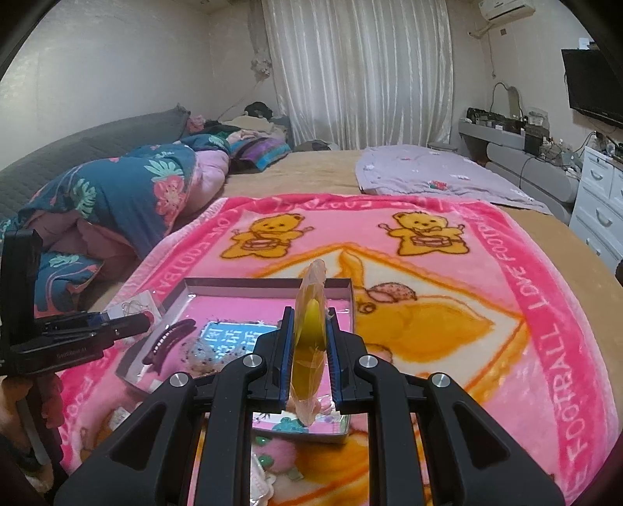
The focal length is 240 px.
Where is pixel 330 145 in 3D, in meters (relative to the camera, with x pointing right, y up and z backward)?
(0.234, 1.196, -2.384)

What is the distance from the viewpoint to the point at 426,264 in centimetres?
40.5

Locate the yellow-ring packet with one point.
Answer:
(309, 334)

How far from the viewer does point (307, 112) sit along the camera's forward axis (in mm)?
2327

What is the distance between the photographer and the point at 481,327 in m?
0.265

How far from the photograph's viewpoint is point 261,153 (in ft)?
4.152

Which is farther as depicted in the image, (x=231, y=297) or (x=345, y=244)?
(x=345, y=244)

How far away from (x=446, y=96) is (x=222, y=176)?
8.482ft

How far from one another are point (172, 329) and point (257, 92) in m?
2.819

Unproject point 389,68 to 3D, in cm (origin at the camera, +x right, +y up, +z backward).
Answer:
(86.6, 200.7, -186.3)

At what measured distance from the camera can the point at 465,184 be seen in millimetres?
708

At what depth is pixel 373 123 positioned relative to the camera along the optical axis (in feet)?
7.431

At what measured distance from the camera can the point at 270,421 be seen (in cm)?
20.7

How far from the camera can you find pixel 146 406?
4.7 cm

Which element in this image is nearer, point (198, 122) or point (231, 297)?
point (231, 297)

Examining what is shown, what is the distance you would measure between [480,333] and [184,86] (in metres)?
2.780

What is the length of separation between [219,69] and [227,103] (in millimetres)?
500

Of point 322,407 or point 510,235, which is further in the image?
point 510,235
